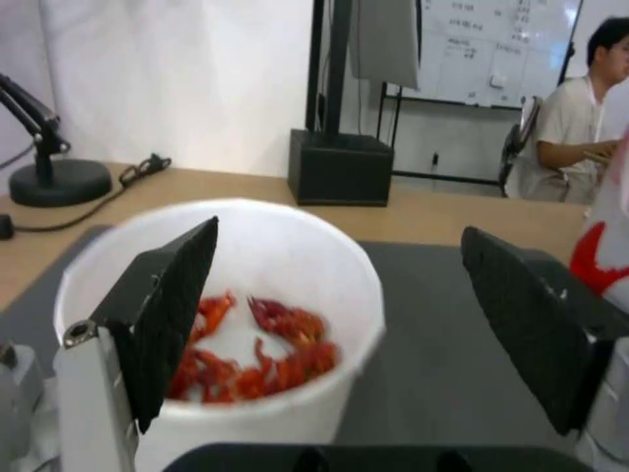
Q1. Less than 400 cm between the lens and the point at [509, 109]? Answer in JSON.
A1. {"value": true}

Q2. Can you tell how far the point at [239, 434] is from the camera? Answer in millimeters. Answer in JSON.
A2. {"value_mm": 169}

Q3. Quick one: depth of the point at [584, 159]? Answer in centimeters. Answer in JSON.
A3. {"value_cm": 163}

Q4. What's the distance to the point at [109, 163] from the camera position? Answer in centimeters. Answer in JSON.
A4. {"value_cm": 74}

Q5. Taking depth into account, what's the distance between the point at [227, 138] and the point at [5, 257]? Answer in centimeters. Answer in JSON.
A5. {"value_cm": 44}

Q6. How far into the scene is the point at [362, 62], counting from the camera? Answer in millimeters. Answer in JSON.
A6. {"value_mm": 1895}

